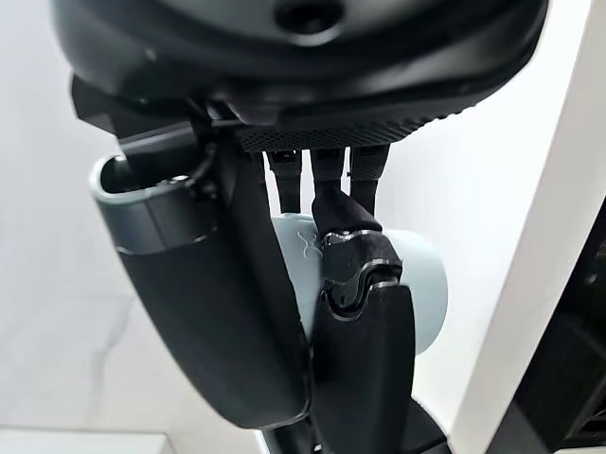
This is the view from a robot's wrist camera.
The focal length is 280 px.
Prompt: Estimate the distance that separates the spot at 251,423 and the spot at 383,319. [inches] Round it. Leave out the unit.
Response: 2

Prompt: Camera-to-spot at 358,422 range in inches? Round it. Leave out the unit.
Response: 4

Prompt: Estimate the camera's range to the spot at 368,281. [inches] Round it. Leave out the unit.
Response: 3

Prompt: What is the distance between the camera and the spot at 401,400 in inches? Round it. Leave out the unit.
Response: 3

